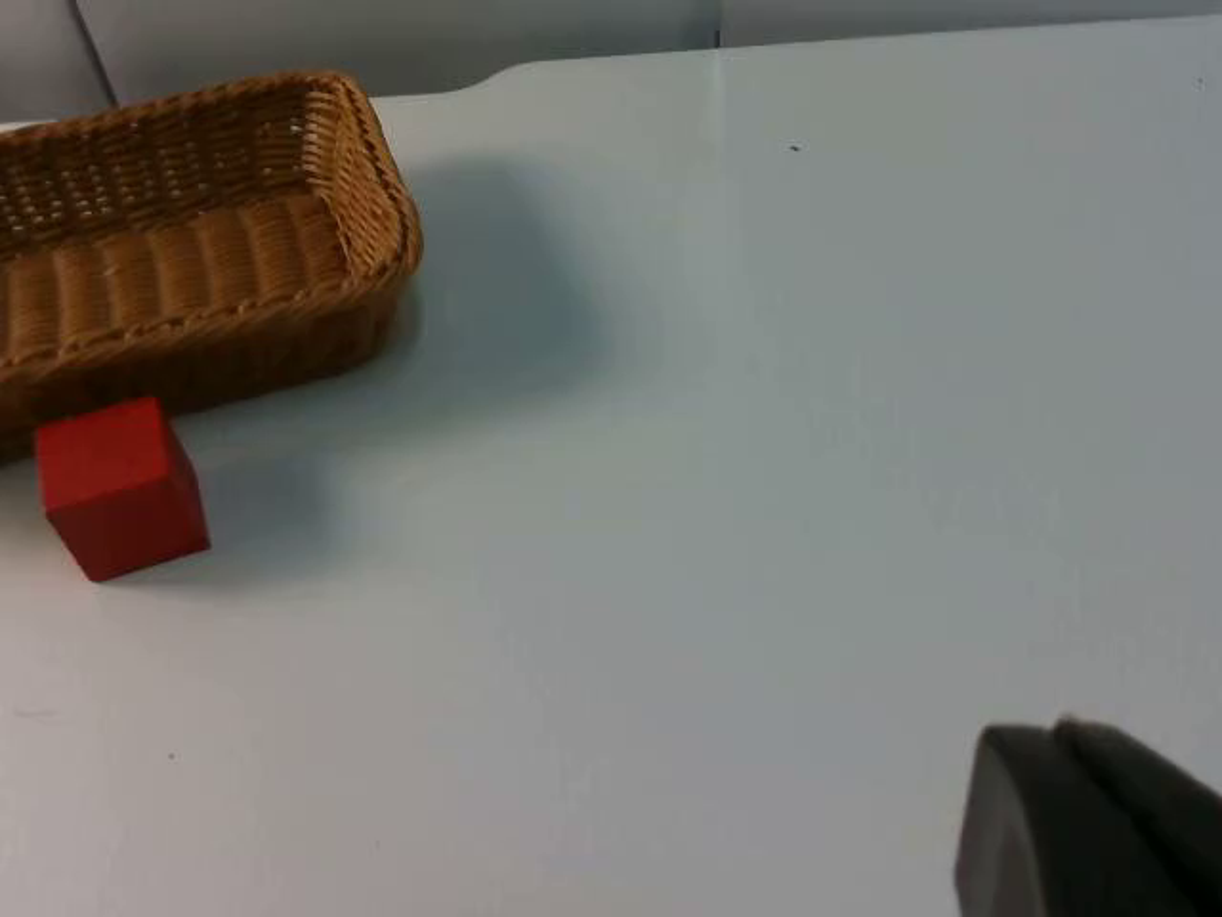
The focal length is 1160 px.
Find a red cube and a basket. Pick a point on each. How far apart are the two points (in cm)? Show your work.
Red cube: at (121, 488), depth ≈ 45.8 cm
Basket: at (210, 247), depth ≈ 63.3 cm
Offset across the image ≈ 13.3 cm
Depth offset = 63.3 - 45.8 = 17.5 cm
Straight-line distance = √(offset across the image² + depth offset²) = √(13.3² + 17.5²) = 22.0 cm
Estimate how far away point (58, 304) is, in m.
0.607
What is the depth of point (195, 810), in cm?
42.1
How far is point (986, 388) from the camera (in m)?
0.538
